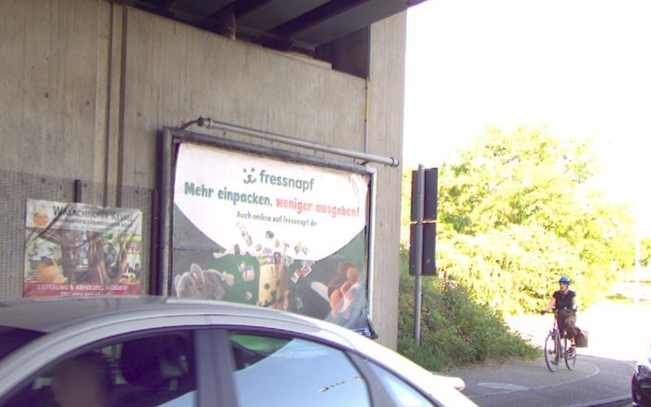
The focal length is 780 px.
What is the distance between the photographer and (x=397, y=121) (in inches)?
503

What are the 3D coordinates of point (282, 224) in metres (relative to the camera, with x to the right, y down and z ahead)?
(-0.60, 0.28, 10.71)

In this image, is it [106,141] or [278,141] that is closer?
[106,141]

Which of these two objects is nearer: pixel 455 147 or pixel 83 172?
pixel 83 172

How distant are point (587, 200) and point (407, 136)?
179 feet

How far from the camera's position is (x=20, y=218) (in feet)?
26.4

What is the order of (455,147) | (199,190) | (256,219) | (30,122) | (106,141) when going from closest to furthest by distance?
1. (30,122)
2. (106,141)
3. (199,190)
4. (256,219)
5. (455,147)

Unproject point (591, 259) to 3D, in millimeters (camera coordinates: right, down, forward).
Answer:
(17233, 3645, 53386)

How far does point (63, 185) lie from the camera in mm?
8445

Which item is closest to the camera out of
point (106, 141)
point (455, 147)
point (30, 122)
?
point (30, 122)

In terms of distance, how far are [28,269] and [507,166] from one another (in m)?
56.1

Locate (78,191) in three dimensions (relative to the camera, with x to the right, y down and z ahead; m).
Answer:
(-2.76, -0.14, 8.53)

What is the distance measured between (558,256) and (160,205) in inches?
1765

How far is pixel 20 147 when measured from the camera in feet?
26.7

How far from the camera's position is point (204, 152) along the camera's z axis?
9.83 m

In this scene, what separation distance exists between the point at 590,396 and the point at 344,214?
14.0ft

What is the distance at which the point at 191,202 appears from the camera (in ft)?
31.5

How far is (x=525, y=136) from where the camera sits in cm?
6335

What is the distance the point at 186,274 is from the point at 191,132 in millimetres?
1670

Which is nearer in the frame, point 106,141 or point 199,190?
point 106,141

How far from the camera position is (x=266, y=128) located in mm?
10598

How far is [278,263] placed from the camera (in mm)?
10574

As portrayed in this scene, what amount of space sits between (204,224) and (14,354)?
24.5 feet
